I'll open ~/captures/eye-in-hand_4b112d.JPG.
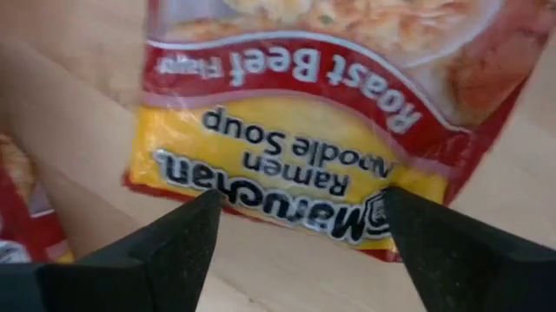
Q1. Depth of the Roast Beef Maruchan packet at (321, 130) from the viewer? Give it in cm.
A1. 9.5

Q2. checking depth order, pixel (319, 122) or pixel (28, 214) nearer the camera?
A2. pixel (319, 122)

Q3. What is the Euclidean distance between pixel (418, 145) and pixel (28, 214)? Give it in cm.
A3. 17.1

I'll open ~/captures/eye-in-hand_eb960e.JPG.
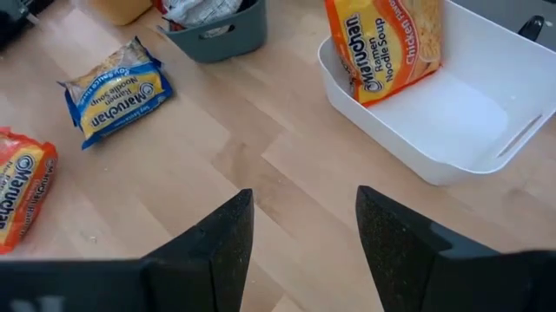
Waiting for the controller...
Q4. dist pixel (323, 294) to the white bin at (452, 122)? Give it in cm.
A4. 23.7

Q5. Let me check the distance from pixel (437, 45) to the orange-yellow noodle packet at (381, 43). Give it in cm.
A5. 7.2

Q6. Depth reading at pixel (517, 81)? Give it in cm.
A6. 27.2

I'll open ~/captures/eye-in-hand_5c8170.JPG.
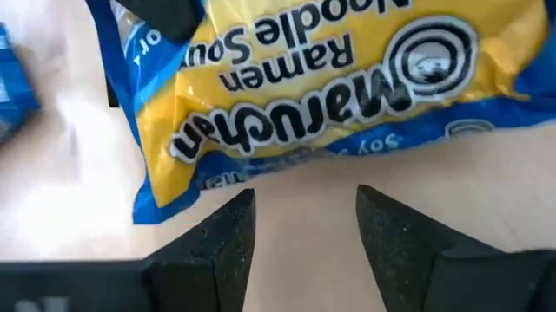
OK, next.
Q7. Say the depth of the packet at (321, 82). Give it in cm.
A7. 7.8

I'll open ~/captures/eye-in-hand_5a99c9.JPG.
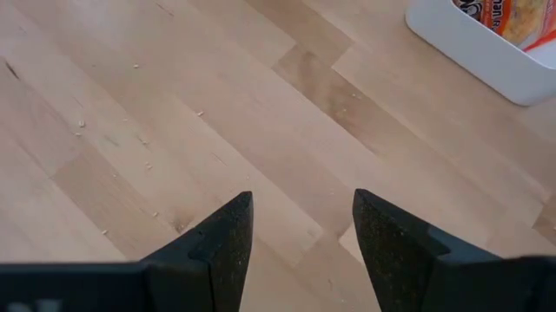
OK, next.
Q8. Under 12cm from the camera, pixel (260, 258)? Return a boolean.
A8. false

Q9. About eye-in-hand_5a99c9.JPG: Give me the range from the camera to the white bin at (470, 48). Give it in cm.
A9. 29.3

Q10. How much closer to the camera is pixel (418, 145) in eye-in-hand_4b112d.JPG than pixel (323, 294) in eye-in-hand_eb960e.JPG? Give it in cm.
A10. 18.2

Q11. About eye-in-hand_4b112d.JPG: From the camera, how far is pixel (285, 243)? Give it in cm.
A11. 13.7

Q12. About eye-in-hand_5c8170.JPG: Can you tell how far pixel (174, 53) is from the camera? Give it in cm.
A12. 8.5

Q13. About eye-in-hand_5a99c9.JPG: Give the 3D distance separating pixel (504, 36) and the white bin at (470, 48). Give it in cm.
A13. 2.8

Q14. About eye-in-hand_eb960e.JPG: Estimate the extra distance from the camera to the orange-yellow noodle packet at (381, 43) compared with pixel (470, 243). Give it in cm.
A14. 22.9

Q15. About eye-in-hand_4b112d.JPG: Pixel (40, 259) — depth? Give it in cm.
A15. 12.7

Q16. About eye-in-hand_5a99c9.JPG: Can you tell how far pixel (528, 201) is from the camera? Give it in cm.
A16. 28.2

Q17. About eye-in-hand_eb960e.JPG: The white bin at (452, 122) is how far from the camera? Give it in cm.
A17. 31.9

